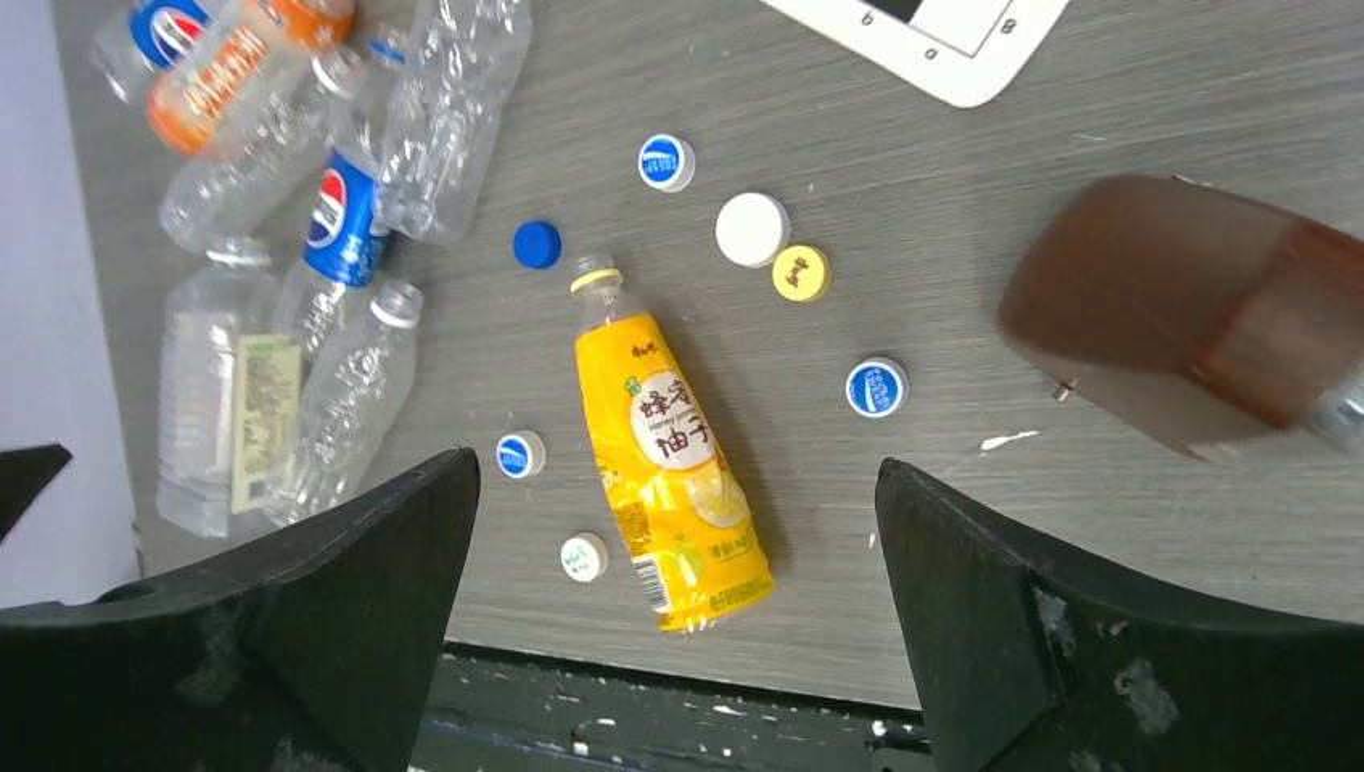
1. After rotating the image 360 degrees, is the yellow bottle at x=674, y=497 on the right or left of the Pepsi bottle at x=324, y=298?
Right.
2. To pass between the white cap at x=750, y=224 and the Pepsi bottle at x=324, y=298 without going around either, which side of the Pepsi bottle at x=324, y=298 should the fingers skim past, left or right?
Right.
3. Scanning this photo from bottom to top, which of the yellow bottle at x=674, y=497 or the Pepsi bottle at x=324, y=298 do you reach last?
The Pepsi bottle.
